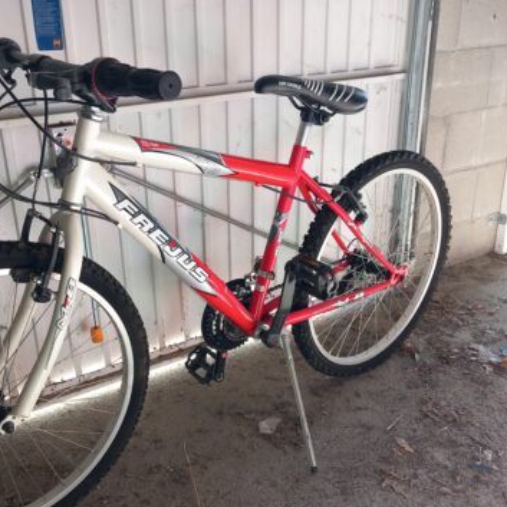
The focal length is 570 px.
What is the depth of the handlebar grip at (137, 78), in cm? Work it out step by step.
Edges: (93, 73), (181, 91)
True span ≈ 11.1 cm
Apparent span = sqrt((181 - 93)^2 + (91 - 73)^2) = 90 px
Depth = focal length * true span / apparent span = 570 * 11.1 / 90 = 70.3 cm
